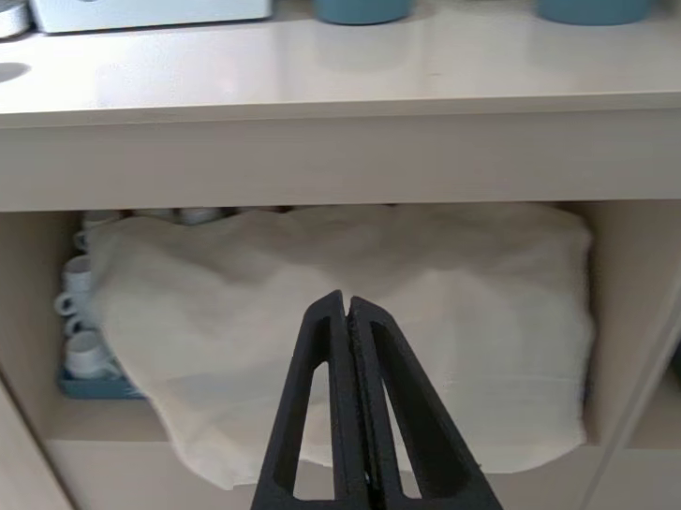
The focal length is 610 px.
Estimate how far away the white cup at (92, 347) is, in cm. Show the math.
True size ≈ 7.3 cm
Edges: (92, 330), (92, 378)
Apparent size = 378 − 330 = 48 px
Distance from the camera = focal length × true size ÷ apparent size = 610 × 7.3 ÷ 48 = 92.8 cm
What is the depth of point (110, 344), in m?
0.873
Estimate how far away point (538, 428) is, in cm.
83.8
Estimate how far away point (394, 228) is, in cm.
87.3
